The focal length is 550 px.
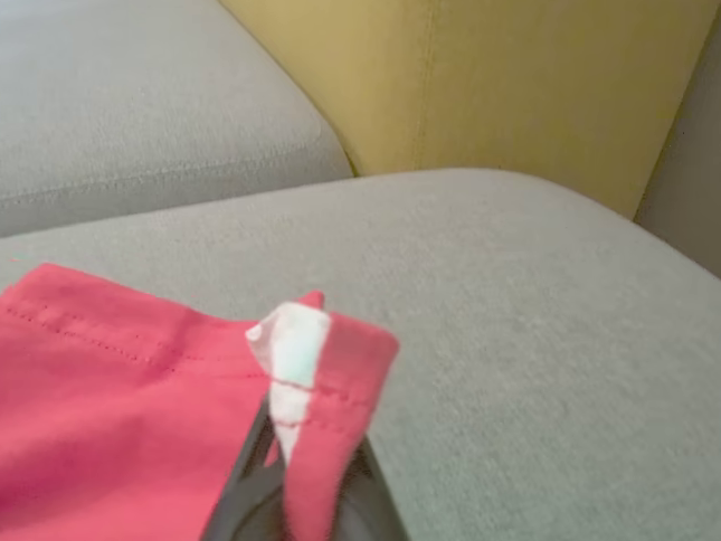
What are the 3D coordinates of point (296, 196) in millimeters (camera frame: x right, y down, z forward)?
(-44, -50, 387)

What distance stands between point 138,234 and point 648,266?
29.4 centimetres

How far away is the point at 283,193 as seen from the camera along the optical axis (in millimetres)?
390

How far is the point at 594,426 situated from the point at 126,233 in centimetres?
26.9

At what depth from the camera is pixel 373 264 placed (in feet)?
1.001

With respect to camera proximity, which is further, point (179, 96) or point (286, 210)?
point (179, 96)

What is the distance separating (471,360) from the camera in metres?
0.242

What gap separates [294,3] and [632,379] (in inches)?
24.45

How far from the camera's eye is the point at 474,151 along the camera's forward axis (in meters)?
0.526

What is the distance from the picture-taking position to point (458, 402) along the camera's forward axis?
220mm

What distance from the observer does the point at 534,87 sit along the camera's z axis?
0.509 metres

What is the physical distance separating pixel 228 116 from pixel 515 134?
0.263m

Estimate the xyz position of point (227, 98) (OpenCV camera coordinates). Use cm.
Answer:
(-13.2, -16.8, 56.3)

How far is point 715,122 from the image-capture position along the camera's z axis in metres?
0.575

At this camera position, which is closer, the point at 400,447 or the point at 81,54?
the point at 400,447

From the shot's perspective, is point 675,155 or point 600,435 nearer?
point 600,435

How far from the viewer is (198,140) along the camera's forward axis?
503mm
